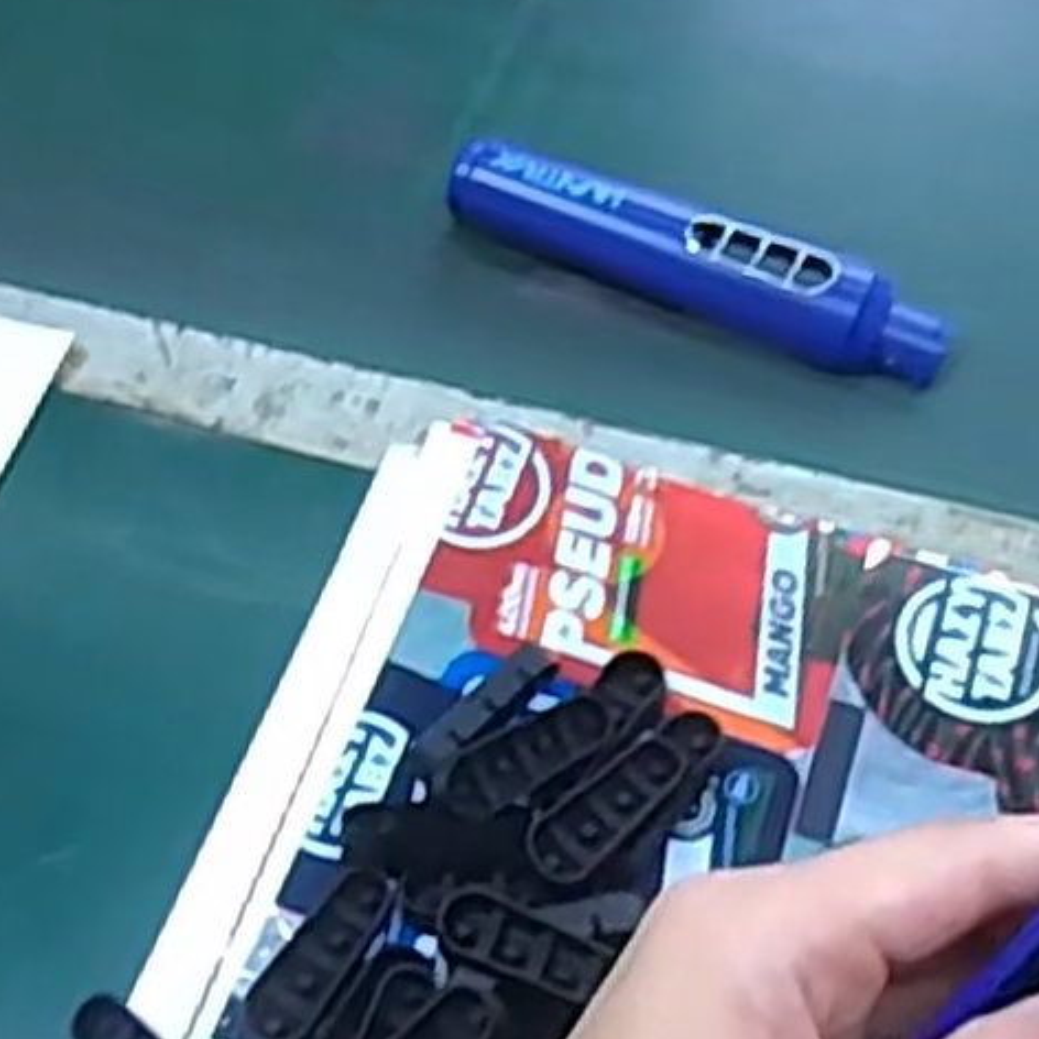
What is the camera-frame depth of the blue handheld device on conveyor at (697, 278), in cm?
52.6
